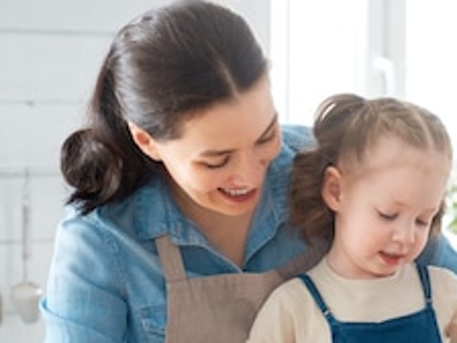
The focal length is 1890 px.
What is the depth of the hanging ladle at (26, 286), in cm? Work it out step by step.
Opposite edges: (28, 176), (15, 315)
Physical size ≈ 32.6 cm
Size in the image = √((28 − 15)² + (315 − 176)²) = 140 px
Depth = focal length × physical size / size in the image = 1890 × 32.6 / 140 = 440.1 cm
